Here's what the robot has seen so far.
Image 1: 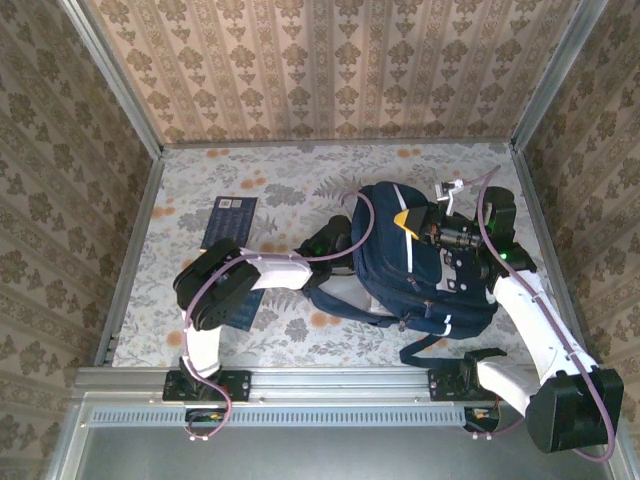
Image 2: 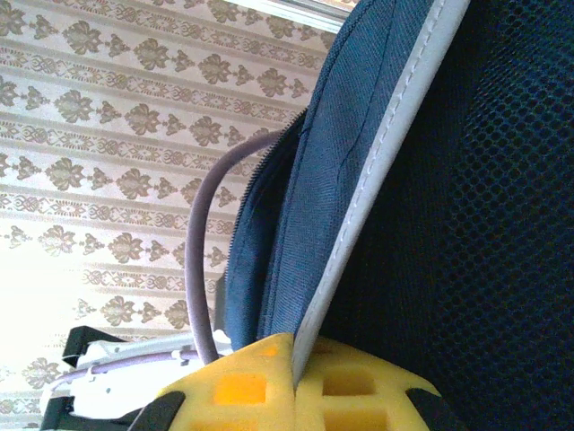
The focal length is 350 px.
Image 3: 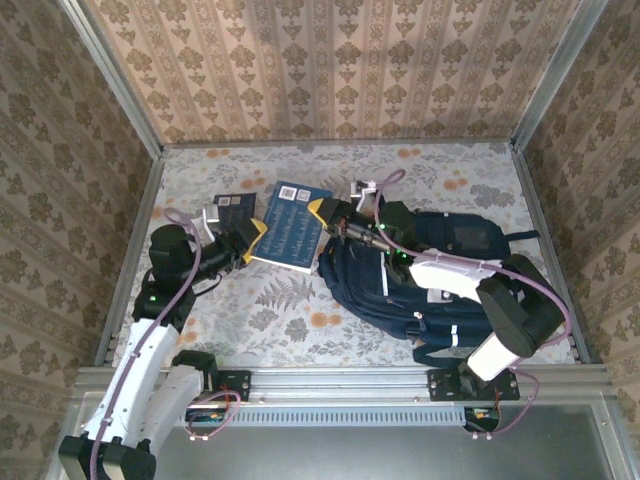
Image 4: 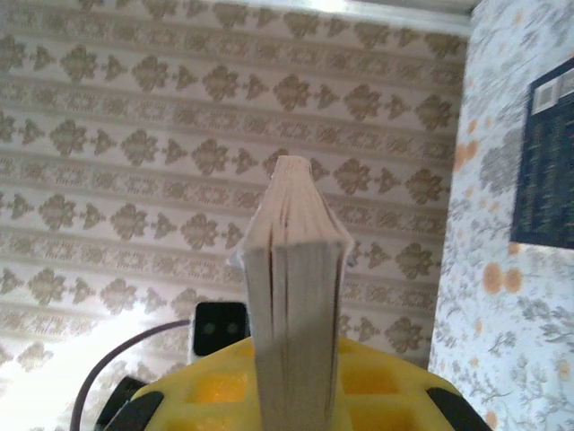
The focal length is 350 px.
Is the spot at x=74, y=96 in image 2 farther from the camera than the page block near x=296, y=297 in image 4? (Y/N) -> Y
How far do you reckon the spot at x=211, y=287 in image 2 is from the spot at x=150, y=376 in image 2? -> about 53.5 centimeters
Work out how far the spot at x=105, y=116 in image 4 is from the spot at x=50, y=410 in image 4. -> about 56.3 centimeters
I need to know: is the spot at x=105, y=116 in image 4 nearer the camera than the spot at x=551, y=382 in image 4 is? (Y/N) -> N
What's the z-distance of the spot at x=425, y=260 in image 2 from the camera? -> about 9.6 centimeters
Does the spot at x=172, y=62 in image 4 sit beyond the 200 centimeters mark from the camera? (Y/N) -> N
